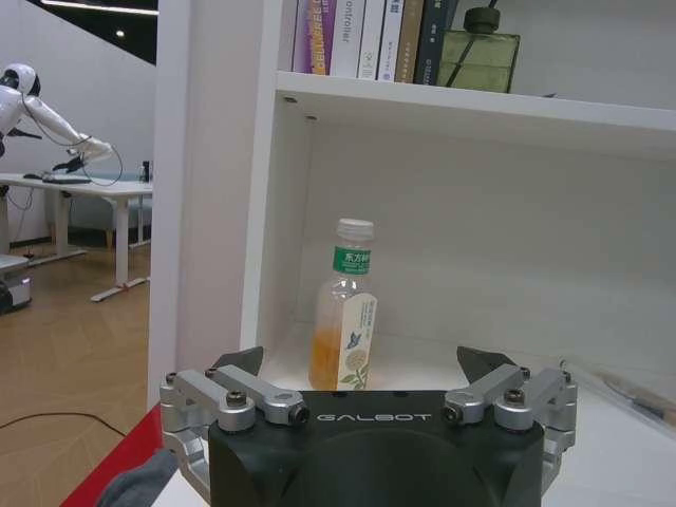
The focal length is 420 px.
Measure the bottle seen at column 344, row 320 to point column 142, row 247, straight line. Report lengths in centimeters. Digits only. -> 427.0
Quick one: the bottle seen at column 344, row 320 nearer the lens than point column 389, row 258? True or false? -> true
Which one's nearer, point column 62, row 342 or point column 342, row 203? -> point column 342, row 203
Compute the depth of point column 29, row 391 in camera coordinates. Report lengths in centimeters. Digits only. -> 169.1
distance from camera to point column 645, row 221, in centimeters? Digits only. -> 62.0
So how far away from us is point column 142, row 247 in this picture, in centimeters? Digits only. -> 421.5
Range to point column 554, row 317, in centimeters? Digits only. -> 66.2
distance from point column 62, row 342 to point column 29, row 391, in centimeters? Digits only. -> 47.6
